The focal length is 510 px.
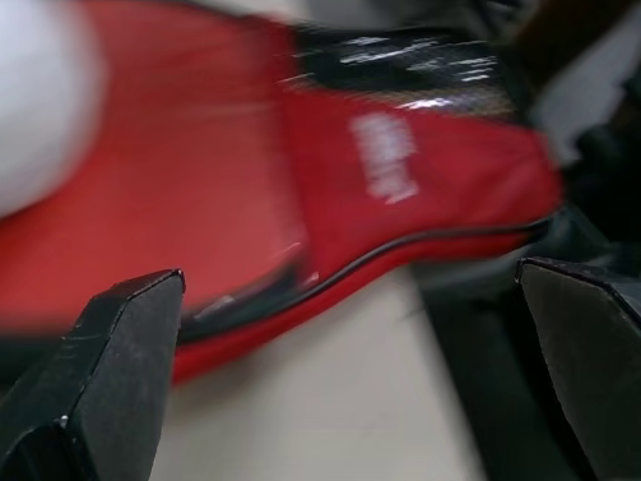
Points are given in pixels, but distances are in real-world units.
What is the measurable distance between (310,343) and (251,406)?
0.086ft

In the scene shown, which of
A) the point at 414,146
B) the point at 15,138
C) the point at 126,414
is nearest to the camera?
the point at 126,414

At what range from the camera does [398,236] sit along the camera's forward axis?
0.17m

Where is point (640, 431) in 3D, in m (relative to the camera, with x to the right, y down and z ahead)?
(0.044, 0.026, 0.070)

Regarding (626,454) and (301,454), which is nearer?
(626,454)

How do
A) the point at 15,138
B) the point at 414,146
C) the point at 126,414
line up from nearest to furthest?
the point at 126,414
the point at 15,138
the point at 414,146

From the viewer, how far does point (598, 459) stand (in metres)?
0.08

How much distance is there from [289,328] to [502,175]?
10.2 cm

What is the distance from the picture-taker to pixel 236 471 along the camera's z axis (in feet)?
0.43

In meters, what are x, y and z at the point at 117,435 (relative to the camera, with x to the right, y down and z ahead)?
(-0.027, 0.026, 0.067)

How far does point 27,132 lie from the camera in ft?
0.43

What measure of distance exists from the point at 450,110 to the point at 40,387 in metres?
0.18

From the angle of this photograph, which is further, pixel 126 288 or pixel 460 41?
pixel 460 41

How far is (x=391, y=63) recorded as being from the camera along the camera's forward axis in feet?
0.69

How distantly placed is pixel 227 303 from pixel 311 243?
3.3cm

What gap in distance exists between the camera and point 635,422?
0.234 feet

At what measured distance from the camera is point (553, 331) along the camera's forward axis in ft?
0.31

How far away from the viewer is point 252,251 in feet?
0.49

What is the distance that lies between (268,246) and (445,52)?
13.0 cm

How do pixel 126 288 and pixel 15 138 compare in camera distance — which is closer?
pixel 126 288

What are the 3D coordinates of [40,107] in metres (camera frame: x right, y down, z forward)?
(-0.076, -0.036, 0.132)

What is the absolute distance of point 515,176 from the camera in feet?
0.63

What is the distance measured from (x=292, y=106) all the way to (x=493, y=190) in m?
0.08
